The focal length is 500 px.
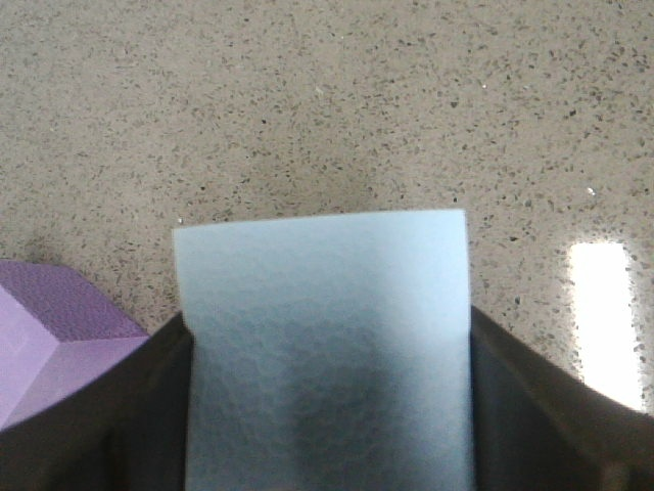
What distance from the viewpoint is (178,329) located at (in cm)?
10.0

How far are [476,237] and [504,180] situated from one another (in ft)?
0.093

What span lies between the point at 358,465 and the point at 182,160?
202mm

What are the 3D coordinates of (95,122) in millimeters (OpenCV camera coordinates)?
(-129, -55, 279)

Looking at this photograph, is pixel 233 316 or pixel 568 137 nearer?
pixel 233 316

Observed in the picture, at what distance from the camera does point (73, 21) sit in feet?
0.974

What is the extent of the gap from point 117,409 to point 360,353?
4.3 cm

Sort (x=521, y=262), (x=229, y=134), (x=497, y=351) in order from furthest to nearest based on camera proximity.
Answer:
1. (x=229, y=134)
2. (x=521, y=262)
3. (x=497, y=351)

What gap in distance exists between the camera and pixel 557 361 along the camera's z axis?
0.668 feet

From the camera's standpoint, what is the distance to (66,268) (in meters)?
0.258

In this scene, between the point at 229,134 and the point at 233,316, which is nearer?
the point at 233,316

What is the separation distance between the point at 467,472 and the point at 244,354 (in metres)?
0.048

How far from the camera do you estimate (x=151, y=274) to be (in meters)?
0.254

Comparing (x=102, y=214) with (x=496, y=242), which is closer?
(x=496, y=242)

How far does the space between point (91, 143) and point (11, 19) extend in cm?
10.8

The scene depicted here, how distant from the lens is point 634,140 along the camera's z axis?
213mm

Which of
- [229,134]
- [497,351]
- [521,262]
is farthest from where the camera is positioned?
[229,134]

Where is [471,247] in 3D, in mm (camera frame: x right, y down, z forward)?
(63, 11, 220)

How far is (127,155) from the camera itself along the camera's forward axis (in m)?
0.271

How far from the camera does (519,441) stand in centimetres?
8.0

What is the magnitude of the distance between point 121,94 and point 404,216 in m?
0.235

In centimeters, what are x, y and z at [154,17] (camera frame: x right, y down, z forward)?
(-9.7, -11.5, 28.4)

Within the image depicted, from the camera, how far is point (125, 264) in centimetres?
25.8
